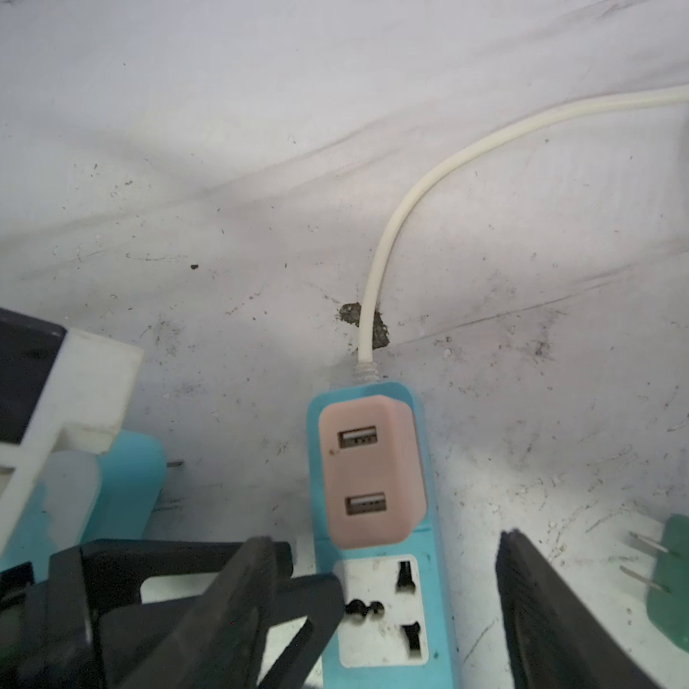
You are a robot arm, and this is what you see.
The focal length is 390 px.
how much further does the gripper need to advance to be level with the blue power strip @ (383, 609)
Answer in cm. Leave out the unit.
2.5

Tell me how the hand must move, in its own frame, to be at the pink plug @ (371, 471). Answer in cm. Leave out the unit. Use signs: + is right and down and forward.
[-0.2, 2.0, 4.5]

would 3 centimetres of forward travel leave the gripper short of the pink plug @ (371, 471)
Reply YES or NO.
YES

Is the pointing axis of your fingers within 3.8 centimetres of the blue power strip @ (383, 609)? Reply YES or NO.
NO

